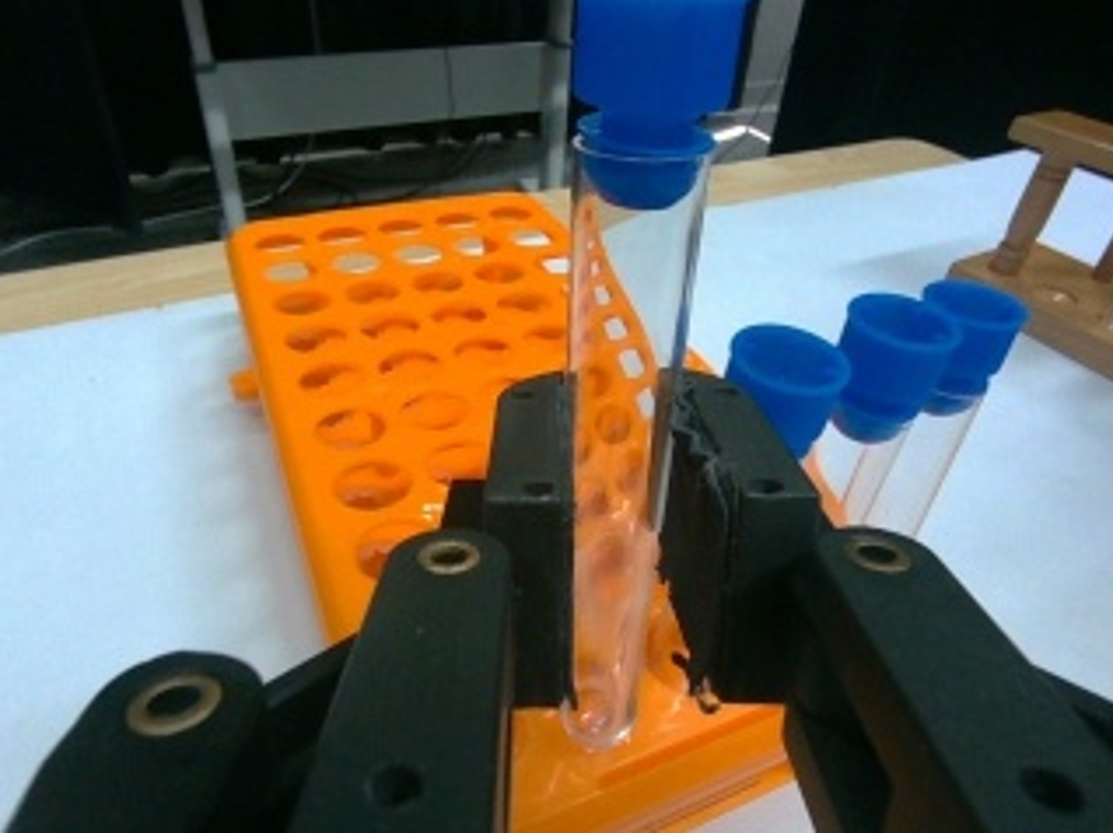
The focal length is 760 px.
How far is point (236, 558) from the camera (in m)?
0.223
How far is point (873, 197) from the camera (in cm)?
47.5
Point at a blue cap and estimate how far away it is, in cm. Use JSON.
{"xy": [789, 369], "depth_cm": 9.7}
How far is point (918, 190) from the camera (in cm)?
48.9
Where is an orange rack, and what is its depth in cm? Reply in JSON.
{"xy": [404, 295], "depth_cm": 25.2}
